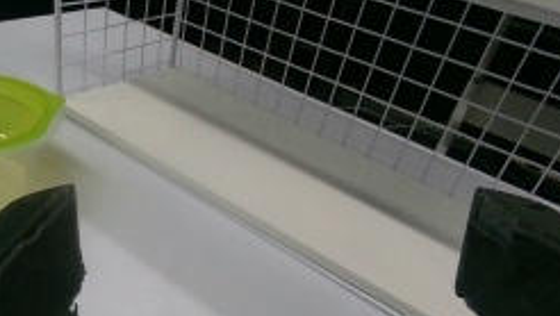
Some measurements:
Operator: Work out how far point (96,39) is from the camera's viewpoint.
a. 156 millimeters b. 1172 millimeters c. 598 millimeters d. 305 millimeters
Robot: c
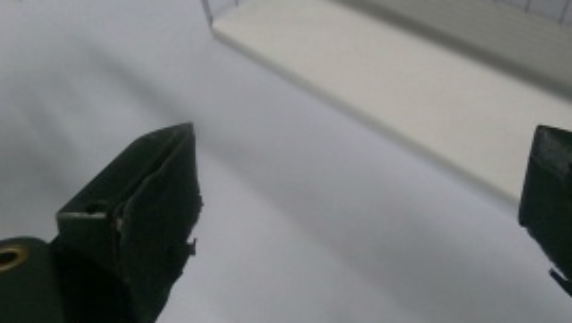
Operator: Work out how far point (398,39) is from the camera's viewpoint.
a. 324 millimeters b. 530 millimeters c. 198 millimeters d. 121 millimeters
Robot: a
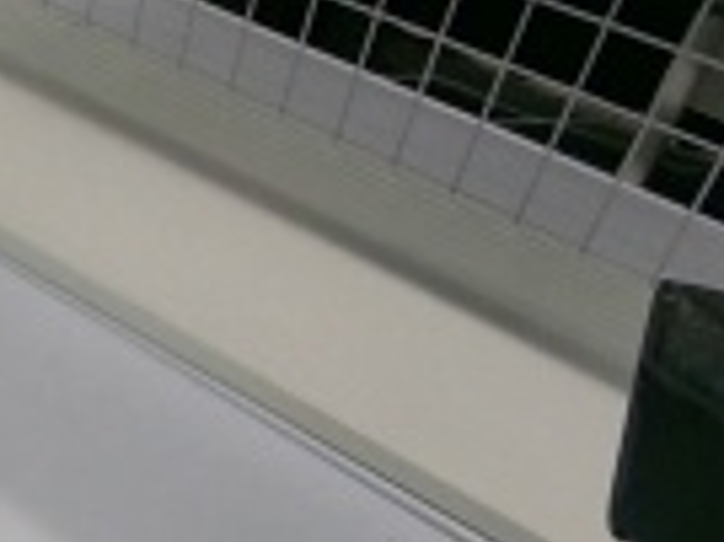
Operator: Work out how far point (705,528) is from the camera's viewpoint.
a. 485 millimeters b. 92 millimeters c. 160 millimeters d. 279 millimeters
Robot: b
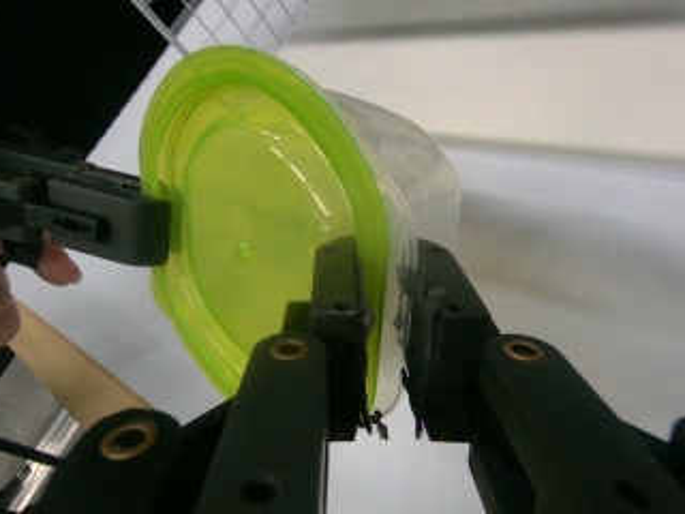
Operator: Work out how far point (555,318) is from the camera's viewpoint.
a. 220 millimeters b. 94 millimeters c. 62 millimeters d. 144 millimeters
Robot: a
